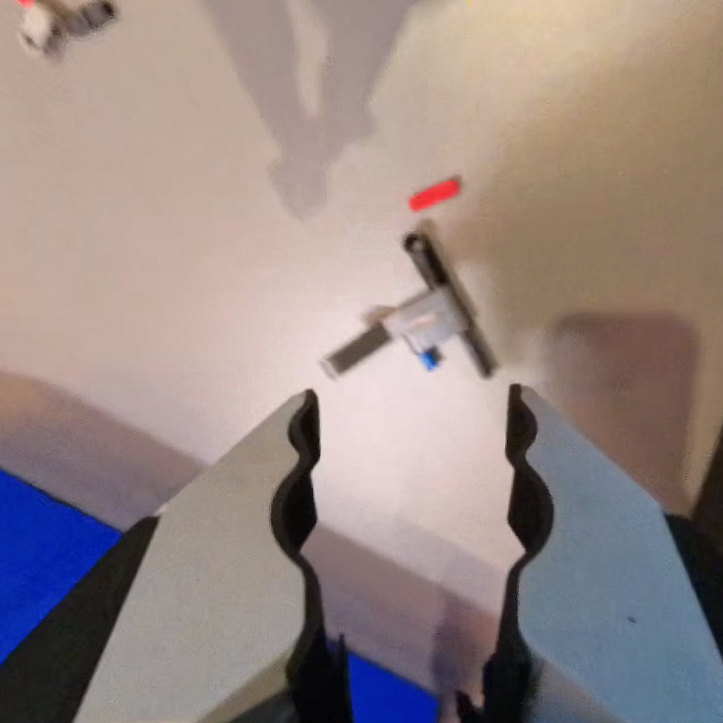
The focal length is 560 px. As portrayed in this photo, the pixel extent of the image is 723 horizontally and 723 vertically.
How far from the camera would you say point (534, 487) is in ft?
0.310

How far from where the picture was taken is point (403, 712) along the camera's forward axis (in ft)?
0.774

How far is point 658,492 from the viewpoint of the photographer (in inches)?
7.44

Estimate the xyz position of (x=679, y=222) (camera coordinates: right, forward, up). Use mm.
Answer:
(94, 166, 39)

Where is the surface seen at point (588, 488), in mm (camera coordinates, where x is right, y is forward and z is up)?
(39, 92, -22)

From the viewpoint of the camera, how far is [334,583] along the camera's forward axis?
0.814 ft

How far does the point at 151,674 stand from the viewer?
6.5 cm

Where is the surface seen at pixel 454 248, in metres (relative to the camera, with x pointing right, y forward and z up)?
(0.032, 0.190, 0.035)

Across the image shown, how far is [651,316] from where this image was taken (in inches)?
6.89

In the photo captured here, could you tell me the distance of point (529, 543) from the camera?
0.098 meters

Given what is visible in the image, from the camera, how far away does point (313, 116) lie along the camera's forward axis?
0.193m

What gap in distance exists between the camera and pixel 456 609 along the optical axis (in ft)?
0.758
